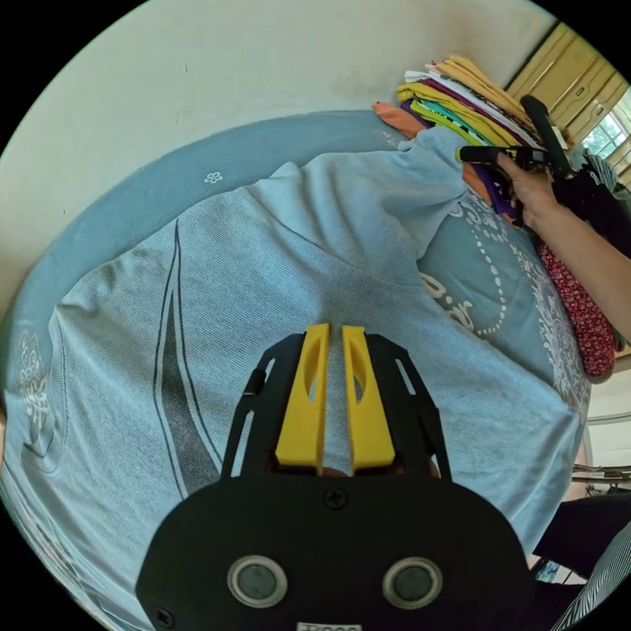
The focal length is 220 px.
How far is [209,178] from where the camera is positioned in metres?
0.290

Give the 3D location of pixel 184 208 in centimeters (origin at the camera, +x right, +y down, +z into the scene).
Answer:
(-18.9, -15.6, 26.0)

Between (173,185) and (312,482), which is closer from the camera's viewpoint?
(312,482)

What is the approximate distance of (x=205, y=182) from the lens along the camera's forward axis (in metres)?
0.284

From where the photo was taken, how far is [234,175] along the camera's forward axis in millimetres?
297

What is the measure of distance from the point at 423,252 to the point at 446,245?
0.072 meters

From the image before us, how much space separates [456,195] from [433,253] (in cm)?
22.6

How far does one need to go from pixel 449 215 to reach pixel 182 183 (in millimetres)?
490

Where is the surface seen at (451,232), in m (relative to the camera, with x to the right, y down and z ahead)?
(0.252, -0.164, 0.343)

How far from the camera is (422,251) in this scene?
0.986 feet

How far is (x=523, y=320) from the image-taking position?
1.037 ft

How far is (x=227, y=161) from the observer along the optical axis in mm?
310

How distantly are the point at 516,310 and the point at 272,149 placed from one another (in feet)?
1.879

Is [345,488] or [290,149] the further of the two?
[290,149]

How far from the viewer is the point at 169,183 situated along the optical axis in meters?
0.278

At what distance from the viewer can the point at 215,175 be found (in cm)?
29.4

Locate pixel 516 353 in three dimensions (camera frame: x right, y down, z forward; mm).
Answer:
(374, 61, 286)

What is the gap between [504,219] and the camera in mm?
418

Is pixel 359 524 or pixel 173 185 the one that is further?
pixel 173 185

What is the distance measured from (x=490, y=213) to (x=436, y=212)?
0.236 m

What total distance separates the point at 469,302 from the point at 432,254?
3.91 inches
